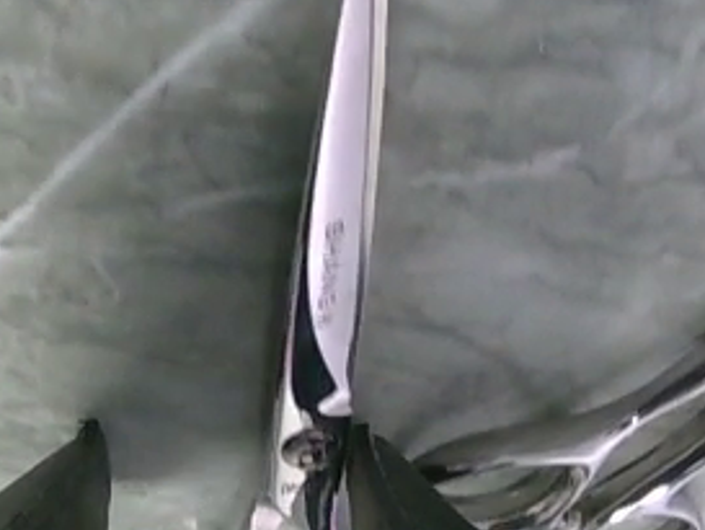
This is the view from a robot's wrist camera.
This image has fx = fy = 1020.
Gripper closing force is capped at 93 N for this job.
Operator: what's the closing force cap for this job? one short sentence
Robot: The closing force cap is 93 N.
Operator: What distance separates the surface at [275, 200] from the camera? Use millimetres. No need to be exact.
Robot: 118 millimeters
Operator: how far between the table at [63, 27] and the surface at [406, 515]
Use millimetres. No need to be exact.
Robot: 61 millimeters
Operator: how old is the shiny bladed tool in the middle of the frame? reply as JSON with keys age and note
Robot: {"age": null, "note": "can't tell the age from a photo"}
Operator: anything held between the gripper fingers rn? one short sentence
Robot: No, nothing is clamped between the fingers, though the right one is right up by the scissors' pivot screw.
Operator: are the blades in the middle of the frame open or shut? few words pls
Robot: shut, or very nearly
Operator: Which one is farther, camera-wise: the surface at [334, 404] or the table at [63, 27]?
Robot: the surface at [334, 404]
